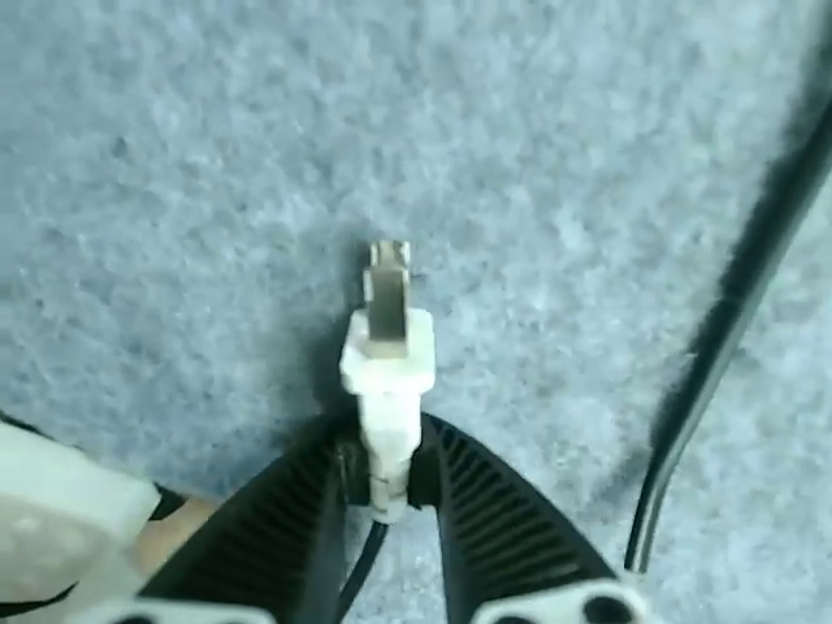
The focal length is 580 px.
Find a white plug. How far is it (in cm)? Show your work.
Position in the image: (388, 358)
Edge pixels: (342, 382), (433, 382)
Apparent size = 433 − 342 = 91 px
Actual size ≈ 1.4 cm
Distance = focal length × actual size ÷ apparent size = 580 × 1.4 ÷ 91 = 8.9 cm
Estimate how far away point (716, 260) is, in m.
0.093
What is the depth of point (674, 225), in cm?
9.1
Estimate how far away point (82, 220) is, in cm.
10.0
